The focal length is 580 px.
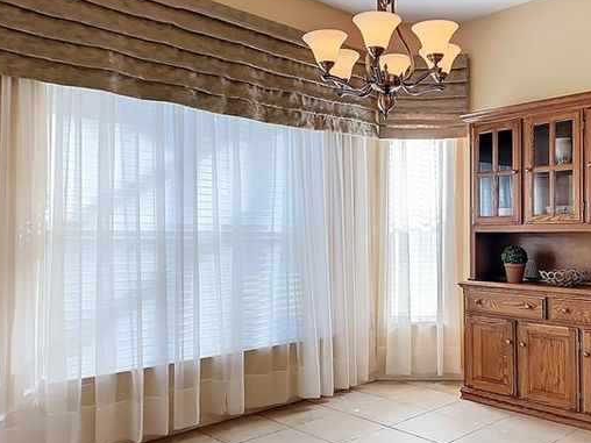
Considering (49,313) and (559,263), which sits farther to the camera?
(559,263)

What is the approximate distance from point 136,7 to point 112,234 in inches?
47.4

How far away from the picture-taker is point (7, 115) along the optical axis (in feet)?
9.26

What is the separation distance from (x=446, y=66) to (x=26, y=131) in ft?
6.44

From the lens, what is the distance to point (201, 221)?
344 cm

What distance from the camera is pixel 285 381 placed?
12.6ft

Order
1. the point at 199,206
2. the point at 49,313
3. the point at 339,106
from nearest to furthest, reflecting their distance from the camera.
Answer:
the point at 49,313
the point at 199,206
the point at 339,106

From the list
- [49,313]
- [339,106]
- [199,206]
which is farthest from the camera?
[339,106]

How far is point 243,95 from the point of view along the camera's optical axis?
357cm

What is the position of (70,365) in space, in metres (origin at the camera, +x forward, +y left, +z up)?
(2.97, 1.09, -0.72)

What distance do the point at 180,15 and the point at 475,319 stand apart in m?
2.63

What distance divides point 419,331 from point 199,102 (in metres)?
2.33

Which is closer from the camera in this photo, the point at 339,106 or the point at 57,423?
the point at 57,423

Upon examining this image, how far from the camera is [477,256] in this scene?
12.9ft

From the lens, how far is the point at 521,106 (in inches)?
140

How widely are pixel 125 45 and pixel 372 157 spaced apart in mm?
2004

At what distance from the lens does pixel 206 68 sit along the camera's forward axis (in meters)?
3.41

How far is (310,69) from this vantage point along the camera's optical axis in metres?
3.92

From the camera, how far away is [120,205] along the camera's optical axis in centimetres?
312

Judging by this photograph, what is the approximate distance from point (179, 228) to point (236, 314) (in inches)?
25.6

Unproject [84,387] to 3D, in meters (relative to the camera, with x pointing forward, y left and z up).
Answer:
(3.06, 1.06, -0.85)

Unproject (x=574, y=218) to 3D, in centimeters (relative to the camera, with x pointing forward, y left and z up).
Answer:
(329, -168, 2)

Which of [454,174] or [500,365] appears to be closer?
[500,365]
